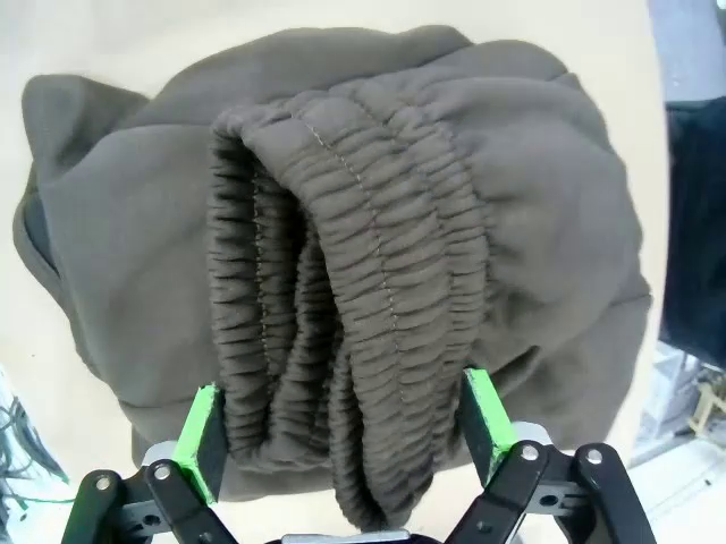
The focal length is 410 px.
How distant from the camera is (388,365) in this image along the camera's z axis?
0.351 ft

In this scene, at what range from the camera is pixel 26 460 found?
0.463 metres

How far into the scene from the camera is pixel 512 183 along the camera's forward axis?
12.0 centimetres

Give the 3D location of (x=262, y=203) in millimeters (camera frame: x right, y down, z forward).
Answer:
(-29, -22, 116)

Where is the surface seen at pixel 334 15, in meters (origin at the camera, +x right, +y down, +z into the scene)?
(-0.017, -0.156, 0.210)

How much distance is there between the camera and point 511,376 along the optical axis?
0.143m

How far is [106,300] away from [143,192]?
0.149ft

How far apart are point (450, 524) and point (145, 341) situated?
35.8cm

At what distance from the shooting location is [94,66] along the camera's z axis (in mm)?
201

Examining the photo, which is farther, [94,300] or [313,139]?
[94,300]

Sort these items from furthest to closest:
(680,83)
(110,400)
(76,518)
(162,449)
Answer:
(680,83), (110,400), (162,449), (76,518)

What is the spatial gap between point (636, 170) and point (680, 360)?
1658mm

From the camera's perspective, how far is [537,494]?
0.084 m

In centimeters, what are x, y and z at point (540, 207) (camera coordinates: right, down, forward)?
(5.7, -2.3, 12.3)

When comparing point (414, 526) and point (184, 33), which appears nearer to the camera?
point (184, 33)

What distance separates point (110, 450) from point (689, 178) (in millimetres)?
662

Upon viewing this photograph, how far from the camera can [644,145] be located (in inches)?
9.97

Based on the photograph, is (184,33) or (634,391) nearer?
(184,33)

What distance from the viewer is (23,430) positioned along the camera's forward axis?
17.09 inches

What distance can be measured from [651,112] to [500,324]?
254 millimetres

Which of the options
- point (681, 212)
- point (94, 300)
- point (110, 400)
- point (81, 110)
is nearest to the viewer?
point (94, 300)

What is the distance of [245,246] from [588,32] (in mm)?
273

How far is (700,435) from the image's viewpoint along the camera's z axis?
1.604 meters
